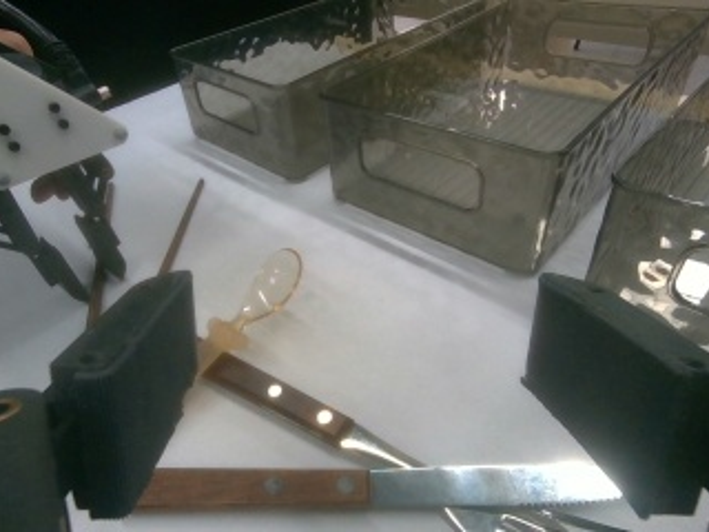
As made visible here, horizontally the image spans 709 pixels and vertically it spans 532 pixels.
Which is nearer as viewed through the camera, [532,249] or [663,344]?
[663,344]

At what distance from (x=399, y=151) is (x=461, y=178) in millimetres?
40

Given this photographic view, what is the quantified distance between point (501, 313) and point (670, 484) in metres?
0.19

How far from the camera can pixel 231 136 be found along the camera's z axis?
15.62 inches

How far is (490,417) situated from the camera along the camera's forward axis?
21.1 cm

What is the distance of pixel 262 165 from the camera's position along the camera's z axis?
0.39 m

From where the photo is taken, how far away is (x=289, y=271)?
0.29 meters

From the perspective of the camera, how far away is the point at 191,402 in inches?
8.81

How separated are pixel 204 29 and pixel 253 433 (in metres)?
1.25

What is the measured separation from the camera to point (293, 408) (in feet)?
0.69

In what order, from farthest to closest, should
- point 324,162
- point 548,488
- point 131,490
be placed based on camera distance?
point 324,162 > point 548,488 > point 131,490

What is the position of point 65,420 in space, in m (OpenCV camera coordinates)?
(-0.039, 0.021, 0.062)

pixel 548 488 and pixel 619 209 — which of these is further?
pixel 619 209

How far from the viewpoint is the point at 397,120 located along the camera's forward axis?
0.877 ft

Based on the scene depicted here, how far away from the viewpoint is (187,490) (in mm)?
180

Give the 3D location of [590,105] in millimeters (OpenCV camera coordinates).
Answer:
(203, -139, 430)

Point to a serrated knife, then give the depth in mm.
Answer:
(468, 486), 186 mm

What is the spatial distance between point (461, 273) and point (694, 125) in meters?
0.16
